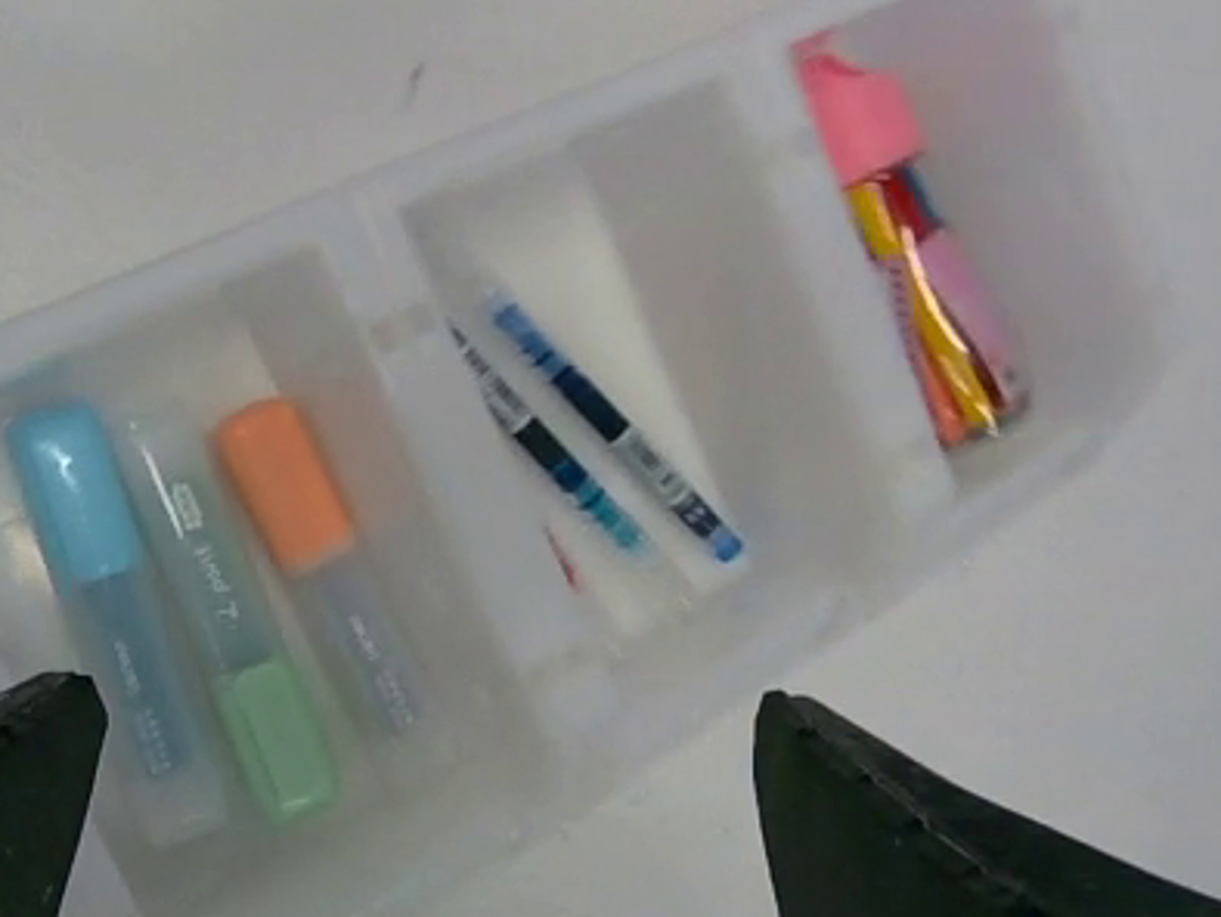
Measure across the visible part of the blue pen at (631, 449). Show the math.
Actual span ≈ 11.7 cm
Endpoints: (486, 295), (733, 556)
Span in pixels = sqrt((733 - 486)^2 + (556 - 295)^2) = 359 px
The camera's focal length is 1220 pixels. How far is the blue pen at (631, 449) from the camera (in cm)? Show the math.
Depth = focal length * actual span / span in pixels = 1220 * 11.7 / 359 = 39.8 cm
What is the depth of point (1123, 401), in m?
0.40
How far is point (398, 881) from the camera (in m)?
0.32
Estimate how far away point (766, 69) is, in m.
0.32
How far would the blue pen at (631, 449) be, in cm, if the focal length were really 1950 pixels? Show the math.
Depth = focal length * actual span / span in pixels = 1950 * 11.7 / 359 = 63.6 cm
